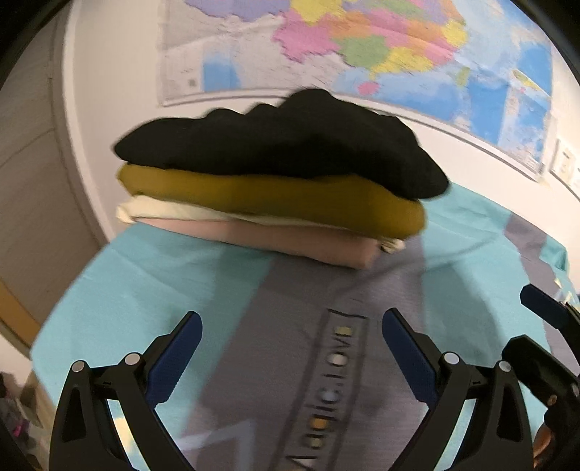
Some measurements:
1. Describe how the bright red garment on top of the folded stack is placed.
The garment on top of the stack is black, not bright red, and it is folded over the others.
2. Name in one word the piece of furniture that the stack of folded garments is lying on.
table
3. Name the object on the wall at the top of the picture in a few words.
a colourful map
4. Identify the one closer to the camera: the surface at (x=404, y=212) or the point at (x=308, y=362).
The point at (x=308, y=362)
